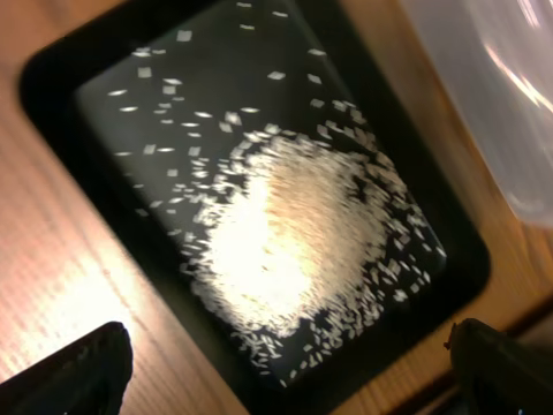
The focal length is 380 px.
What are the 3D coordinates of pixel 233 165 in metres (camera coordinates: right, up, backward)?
(-0.029, 0.028, -0.253)

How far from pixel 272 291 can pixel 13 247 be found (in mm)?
169

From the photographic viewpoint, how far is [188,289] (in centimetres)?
25.3

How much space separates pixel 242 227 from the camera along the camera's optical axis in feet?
0.84

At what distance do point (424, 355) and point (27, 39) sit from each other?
0.35 m

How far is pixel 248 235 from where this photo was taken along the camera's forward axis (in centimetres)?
25.7

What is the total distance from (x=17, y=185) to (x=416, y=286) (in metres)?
0.28

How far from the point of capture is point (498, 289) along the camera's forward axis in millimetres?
292

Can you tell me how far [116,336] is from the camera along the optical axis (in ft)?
0.30

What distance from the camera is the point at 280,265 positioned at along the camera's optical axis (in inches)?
10.30

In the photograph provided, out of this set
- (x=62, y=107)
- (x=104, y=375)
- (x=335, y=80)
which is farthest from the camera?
(x=335, y=80)

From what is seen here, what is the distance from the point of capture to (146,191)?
0.809 feet

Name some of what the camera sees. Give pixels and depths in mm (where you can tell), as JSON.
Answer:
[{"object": "clear tub", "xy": [540, 104]}, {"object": "black tray", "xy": [44, 93], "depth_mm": 220}]

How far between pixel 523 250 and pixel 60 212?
343 millimetres

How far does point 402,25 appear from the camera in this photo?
268mm

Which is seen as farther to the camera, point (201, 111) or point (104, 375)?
point (201, 111)

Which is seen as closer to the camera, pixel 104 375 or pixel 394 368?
pixel 104 375

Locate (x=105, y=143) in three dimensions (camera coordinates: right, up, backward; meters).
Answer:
(-0.109, 0.041, -0.241)
